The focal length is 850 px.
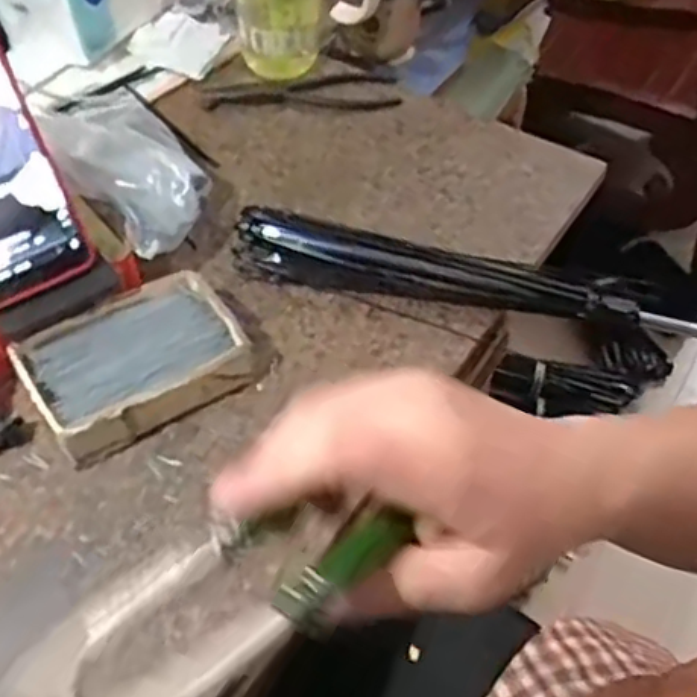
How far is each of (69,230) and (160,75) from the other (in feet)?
1.005

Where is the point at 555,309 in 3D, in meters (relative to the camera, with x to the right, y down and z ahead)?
(0.149, -0.029, 0.608)

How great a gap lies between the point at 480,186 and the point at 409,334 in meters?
0.185

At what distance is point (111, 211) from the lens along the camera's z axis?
1.939ft

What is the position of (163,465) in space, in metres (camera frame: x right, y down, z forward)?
(-0.114, 0.072, 0.531)

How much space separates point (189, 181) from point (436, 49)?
43.5cm

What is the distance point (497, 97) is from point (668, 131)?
531mm

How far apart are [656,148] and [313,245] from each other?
1.111 meters

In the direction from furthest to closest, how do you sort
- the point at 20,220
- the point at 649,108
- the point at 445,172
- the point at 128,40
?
the point at 649,108 → the point at 128,40 → the point at 445,172 → the point at 20,220

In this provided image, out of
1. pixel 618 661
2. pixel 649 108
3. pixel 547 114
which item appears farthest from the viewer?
pixel 547 114

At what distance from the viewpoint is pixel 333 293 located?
61.5 centimetres

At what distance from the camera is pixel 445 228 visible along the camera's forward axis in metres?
0.677

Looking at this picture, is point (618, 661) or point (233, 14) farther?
point (233, 14)

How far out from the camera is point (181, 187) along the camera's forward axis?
619 mm

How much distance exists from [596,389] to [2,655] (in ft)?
3.969

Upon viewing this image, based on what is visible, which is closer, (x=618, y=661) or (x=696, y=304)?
(x=618, y=661)

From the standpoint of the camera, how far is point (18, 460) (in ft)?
1.747

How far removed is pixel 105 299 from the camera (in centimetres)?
56.5

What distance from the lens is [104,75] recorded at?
2.530ft

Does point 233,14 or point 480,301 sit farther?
point 233,14

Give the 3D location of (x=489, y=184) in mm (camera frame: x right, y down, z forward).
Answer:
(120, -140, 719)

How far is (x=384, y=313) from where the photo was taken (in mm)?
609

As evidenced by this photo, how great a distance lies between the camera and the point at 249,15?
81.1 centimetres
